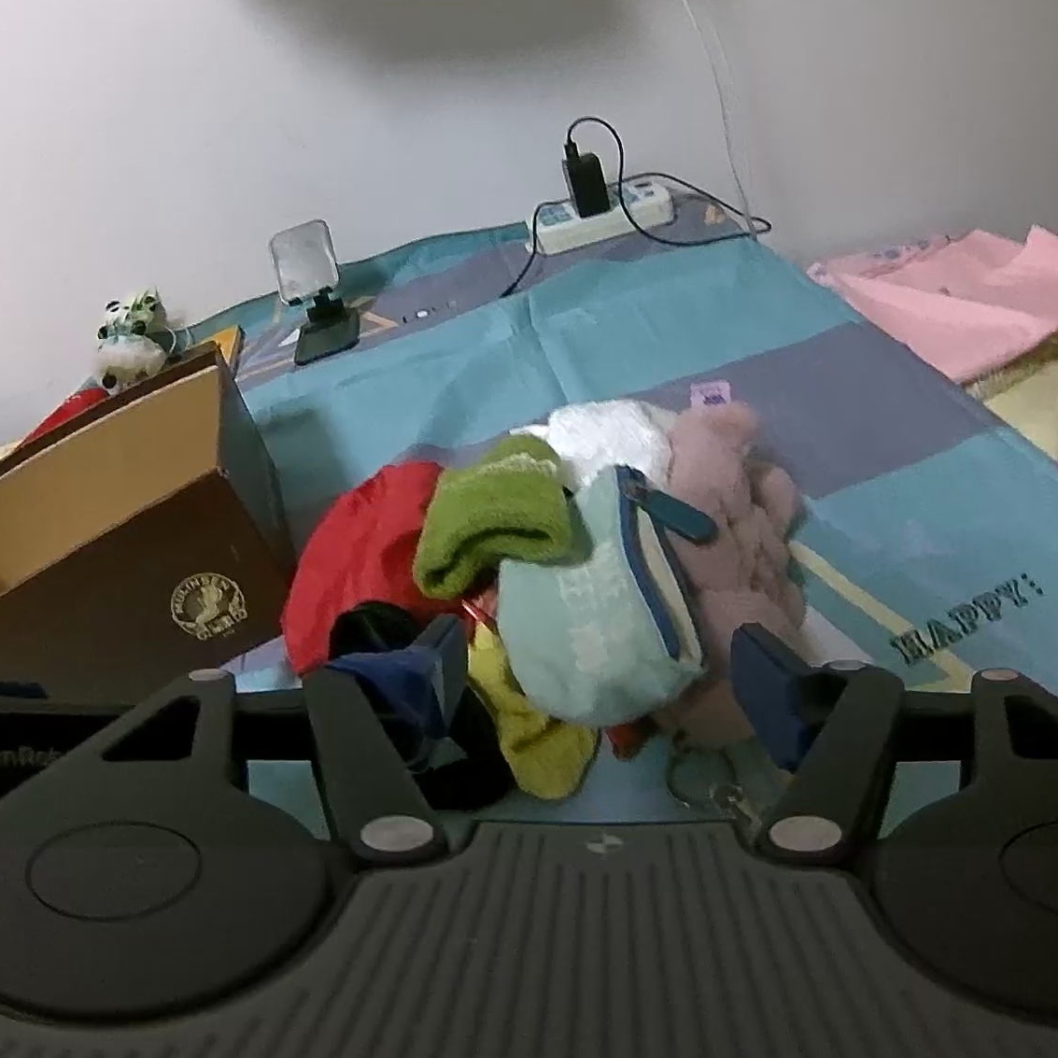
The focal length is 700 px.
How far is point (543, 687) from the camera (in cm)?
23.1
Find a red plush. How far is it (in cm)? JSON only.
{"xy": [360, 551], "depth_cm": 30.6}
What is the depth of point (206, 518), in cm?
29.9
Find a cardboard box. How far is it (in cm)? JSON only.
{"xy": [121, 555], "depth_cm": 28.1}
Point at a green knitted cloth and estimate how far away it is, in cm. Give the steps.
Position in the image: (495, 508)
Edges: (419, 541), (562, 488)
Size in pixels = √((562 − 419)² + (541 − 488)²) = 153 px
Actual size ≈ 5.8 cm
Distance from the camera = focal length × actual size ÷ size in pixels = 700 × 5.8 ÷ 153 = 26.5 cm
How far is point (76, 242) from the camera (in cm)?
61.5
